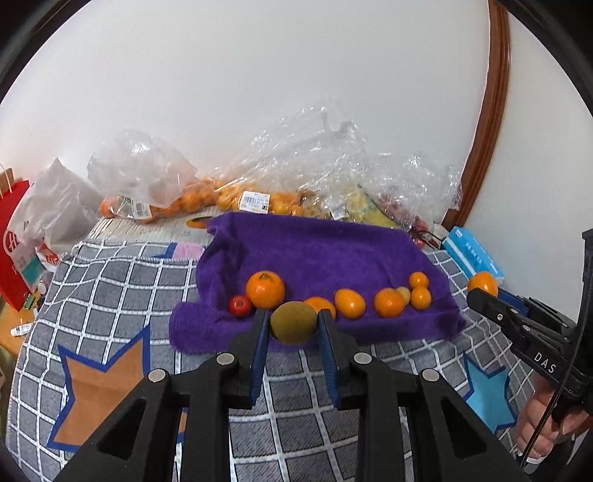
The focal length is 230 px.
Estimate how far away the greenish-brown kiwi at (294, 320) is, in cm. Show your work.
True size ~ 2.3 cm
Endpoints: (294, 301), (294, 345)
Apparent size = 345 - 301 = 44 px
Depth = focal length * true size / apparent size = 230 * 2.3 / 44 = 12.0 cm
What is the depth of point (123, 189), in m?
0.229
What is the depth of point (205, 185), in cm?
41.5
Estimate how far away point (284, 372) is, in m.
0.201
